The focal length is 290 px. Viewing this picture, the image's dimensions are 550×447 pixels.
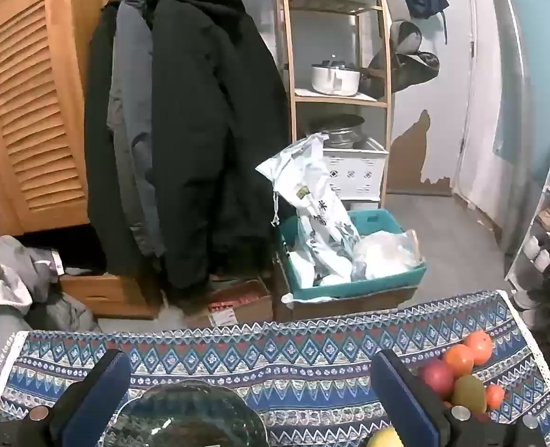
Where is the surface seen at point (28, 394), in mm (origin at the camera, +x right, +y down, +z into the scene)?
(-462, 302, 318)

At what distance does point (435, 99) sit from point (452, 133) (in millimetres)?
266

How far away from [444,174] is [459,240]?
594 millimetres

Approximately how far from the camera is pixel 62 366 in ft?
1.28

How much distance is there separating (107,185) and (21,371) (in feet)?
1.48

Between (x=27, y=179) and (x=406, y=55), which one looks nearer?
(x=27, y=179)

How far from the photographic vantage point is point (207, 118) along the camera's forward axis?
552mm

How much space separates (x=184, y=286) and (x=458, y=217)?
1679 mm

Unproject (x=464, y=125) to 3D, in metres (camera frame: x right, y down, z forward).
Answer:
(1.257, -0.695, 1.552)

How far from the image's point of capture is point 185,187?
1.824 ft

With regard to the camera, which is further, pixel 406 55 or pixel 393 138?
pixel 393 138

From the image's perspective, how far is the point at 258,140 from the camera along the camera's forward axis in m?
0.64

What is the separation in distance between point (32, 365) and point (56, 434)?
56.6 centimetres

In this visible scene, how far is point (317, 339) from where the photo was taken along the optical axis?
18.31 inches

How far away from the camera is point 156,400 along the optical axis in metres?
0.35

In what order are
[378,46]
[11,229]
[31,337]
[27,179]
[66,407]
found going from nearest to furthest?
[66,407] < [31,337] < [27,179] < [11,229] < [378,46]

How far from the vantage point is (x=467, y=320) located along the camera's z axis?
0.49 metres

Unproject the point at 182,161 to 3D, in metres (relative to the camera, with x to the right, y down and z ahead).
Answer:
(-0.177, -0.127, 0.543)

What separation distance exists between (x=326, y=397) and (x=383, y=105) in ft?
2.52

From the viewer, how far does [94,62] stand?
491 millimetres

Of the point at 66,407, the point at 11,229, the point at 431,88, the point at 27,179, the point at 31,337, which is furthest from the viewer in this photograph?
the point at 431,88

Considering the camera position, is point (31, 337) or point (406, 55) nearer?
point (31, 337)

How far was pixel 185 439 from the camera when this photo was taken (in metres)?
0.32
